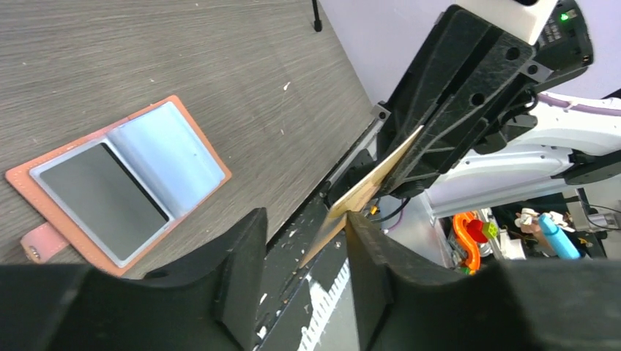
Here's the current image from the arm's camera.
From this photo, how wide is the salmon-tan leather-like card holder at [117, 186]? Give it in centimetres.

About 10.9 centimetres across.

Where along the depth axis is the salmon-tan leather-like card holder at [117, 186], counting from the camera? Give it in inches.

About 10.3 inches.

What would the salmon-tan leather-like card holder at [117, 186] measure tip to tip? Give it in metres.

Estimated 0.175 metres.

